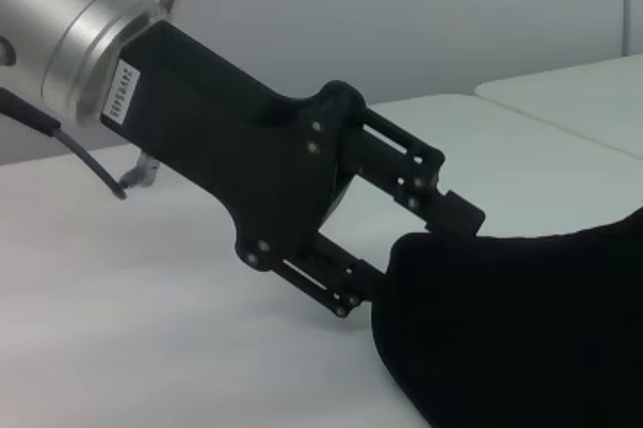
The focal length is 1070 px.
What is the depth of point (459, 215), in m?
0.441
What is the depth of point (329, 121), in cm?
40.0
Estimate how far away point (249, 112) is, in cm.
40.2
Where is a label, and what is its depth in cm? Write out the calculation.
Location: (121, 91)
Endpoints: (112, 119), (130, 65)
Span in the image = sqrt((130 - 112)^2 + (119 - 65)^2) = 57 px
Real span ≈ 2.2 cm
Depth = focal length * real span / span in the image = 1070 * 2.2 / 57 = 41.3 cm
